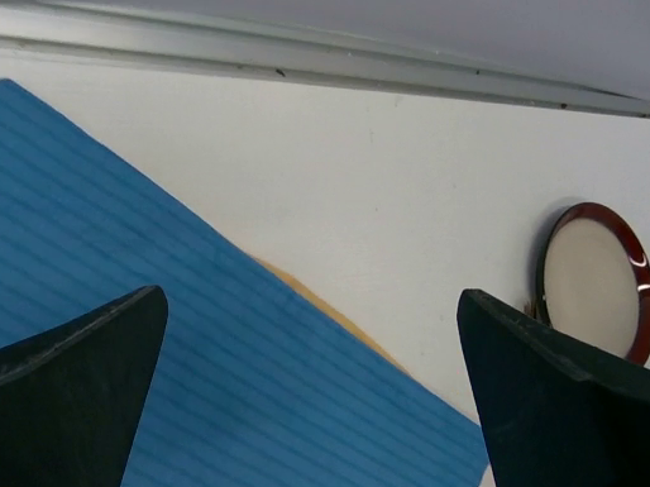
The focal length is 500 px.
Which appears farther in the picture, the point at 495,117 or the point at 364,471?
the point at 495,117

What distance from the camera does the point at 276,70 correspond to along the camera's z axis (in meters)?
0.422

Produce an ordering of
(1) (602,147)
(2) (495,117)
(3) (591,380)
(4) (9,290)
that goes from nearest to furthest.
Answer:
1. (3) (591,380)
2. (4) (9,290)
3. (2) (495,117)
4. (1) (602,147)

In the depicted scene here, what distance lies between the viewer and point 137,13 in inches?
14.72

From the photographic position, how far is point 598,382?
75 mm

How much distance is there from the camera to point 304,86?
0.427m

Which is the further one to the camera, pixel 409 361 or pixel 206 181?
pixel 409 361

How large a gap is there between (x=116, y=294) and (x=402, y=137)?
0.948 feet

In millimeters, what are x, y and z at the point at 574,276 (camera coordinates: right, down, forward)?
(282, 37, 552)

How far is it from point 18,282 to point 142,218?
3.29 inches

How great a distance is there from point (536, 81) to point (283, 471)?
0.517 meters

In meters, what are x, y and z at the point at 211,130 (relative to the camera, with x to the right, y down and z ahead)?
(-0.088, -0.087, 0.383)

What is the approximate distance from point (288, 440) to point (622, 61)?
573 millimetres

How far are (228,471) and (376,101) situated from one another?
33.5 centimetres

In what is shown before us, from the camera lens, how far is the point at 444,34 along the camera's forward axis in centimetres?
48.0

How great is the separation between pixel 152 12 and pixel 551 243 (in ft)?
1.452

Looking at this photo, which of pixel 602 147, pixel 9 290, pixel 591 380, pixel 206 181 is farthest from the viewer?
pixel 602 147

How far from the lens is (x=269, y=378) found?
364mm

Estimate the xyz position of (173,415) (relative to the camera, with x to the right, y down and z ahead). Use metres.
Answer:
(-0.102, 0.116, 0.332)

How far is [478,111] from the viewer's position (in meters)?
0.523

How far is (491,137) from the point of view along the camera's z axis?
1.727 feet

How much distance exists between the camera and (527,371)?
0.097m

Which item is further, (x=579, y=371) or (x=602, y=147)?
(x=602, y=147)
